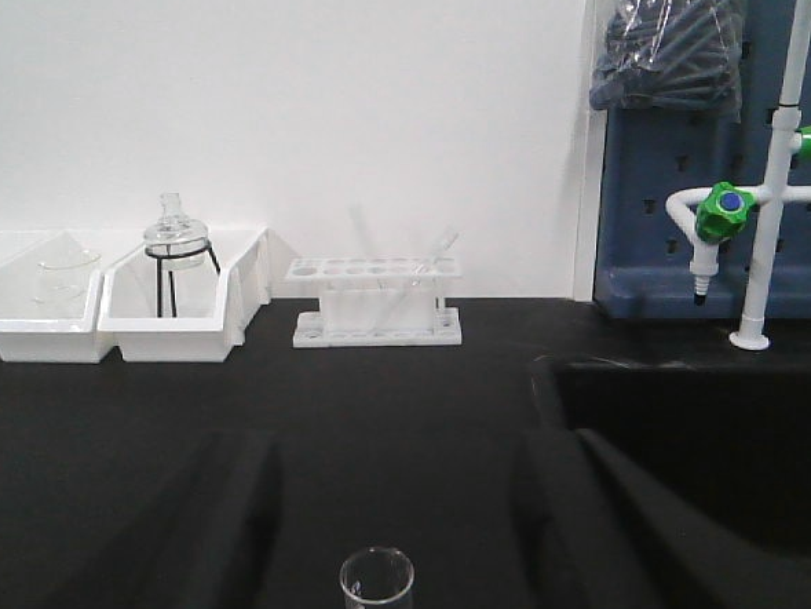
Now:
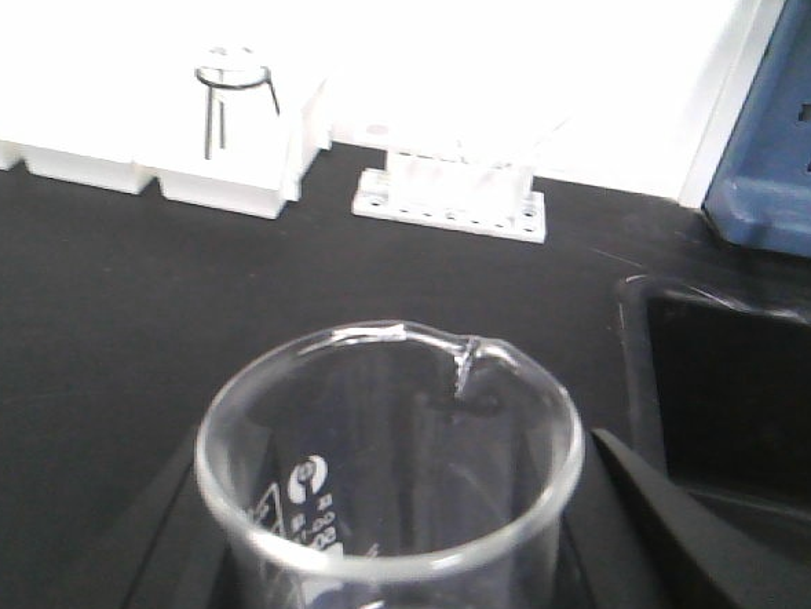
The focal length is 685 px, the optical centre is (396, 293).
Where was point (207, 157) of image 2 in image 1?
[159, 317]
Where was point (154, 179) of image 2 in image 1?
[115, 348]
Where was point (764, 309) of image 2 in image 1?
[656, 364]
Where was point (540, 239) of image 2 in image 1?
[458, 341]
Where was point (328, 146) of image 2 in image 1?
[268, 302]
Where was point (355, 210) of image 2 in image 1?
[295, 344]
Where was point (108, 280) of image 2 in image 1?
[76, 429]
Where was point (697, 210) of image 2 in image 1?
[589, 302]
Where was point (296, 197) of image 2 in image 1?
[241, 342]
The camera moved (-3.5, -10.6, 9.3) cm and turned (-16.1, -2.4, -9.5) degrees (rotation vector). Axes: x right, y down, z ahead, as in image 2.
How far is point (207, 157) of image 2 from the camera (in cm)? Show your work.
In image 1: (159, 317)
Lens distortion: small
Corrected for the turn = (159, 317) rotated by (16.1, 2.4, 9.5) degrees = (198, 84)
Parallax in y = 84 - 157 = -73 px
Pixels from centre = 84 - 293 = -209 px
Depth = (focal length * move down - pixels from centre * move ahead) / parallax = (685 * (-10.6) - (-209) * 9.3) / (-73) = (-7261 - (-1943.7)) / (-73) = -5317.3 / (-73) = 72.8 cm
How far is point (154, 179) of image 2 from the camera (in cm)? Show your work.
In image 1: (115, 348)
Lens distortion: small
Corrected for the turn = (115, 348) rotated by (16.1, 2.4, 9.5) degrees = (152, 109)
Parallax in y = 109 - 179 = -70 px
Pixels from centre = 109 - 293 = -184 px
Depth = (focal length * move down - pixels from centre * move ahead) / parallax = (685 * (-10.6) - (-184) * 9.3) / (-70) = (-7261 - (-1711.2)) / (-70) = -5549.8 / (-70) = 79.3 cm
